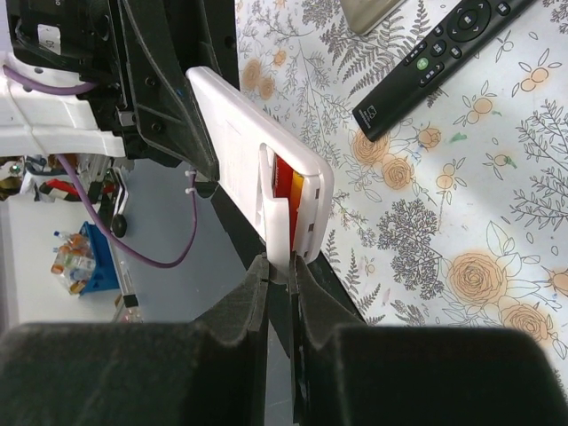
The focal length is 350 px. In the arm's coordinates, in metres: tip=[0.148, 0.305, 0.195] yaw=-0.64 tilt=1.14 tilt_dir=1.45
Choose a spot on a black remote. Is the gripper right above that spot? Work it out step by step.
Black remote: pixel (476, 21)
Where the gripper would land: (453, 247)
Gap right in the picture: about 0.026 m
Gap up in the picture: about 0.161 m
Picture right, in the arm's axes = (cos(yaw), sin(yaw)) = (cos(-0.64), sin(-0.64)) = (0.802, -0.597)
Picture up, in the arm's axes = (-sin(yaw), cos(yaw)) = (0.597, 0.802)
Move = gap right * picture right + gap up * picture up = 0.026 * (0.802, -0.597) + 0.161 * (0.597, 0.802) = (0.117, 0.114) m
Goal = tip + move = (0.148, 0.305) + (0.117, 0.114) = (0.265, 0.419) m
Length of the move = sqrt(0.117^2 + 0.114^2) = 0.163 m
Lined up (within 0.02 m)? 0.163 >= 0.02, so no
